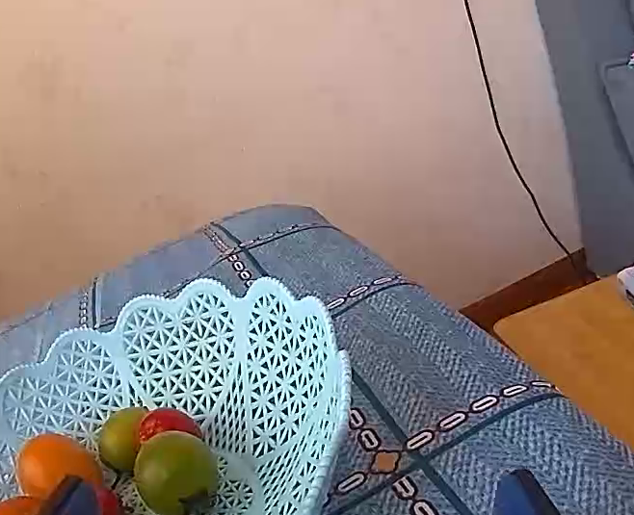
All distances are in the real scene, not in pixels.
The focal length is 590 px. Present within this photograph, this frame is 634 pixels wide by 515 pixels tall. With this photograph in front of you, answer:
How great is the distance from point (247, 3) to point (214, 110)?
0.751ft

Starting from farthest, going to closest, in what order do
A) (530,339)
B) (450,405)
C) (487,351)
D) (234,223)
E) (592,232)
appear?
(592,232) → (530,339) → (234,223) → (487,351) → (450,405)

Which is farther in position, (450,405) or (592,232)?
(592,232)

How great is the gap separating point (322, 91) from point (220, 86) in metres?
0.212

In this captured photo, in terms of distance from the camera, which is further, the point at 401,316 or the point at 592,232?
the point at 592,232

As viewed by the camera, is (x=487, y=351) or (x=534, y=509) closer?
(x=534, y=509)

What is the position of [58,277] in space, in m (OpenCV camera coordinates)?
(-0.529, 0.033, 1.135)

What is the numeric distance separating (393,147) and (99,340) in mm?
1072

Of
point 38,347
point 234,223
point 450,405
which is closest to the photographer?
point 450,405

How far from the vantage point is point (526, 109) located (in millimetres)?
1364

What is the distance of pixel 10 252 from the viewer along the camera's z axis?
1088 mm

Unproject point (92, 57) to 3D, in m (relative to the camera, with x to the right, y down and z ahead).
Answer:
(-0.426, -0.394, 1.040)

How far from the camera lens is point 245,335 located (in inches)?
10.50

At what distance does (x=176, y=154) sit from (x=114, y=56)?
23.6 cm

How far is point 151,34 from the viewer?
1065mm

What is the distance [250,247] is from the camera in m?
0.449

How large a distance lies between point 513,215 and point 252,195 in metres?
0.664

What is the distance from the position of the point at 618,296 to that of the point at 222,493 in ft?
3.138

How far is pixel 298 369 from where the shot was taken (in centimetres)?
23.7

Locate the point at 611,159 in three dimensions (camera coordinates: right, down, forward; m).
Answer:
(0.705, -0.250, 1.290)

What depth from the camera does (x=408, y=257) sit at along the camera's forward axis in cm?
138.0

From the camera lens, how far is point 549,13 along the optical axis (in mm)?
1270

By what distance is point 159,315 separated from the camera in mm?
290
